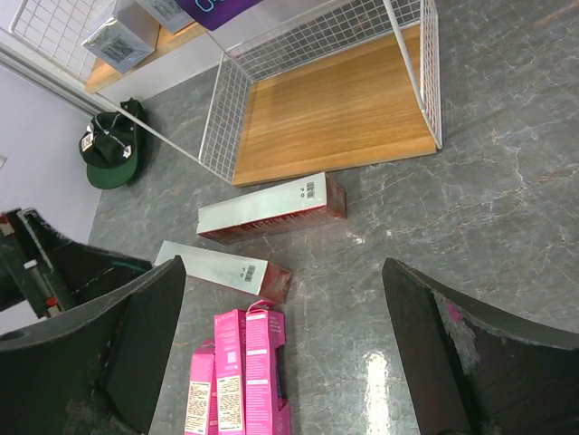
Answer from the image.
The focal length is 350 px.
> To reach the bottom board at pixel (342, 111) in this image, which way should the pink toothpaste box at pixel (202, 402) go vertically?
up
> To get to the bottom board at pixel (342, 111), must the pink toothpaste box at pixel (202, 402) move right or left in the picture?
right
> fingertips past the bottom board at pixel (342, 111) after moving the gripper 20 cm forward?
no
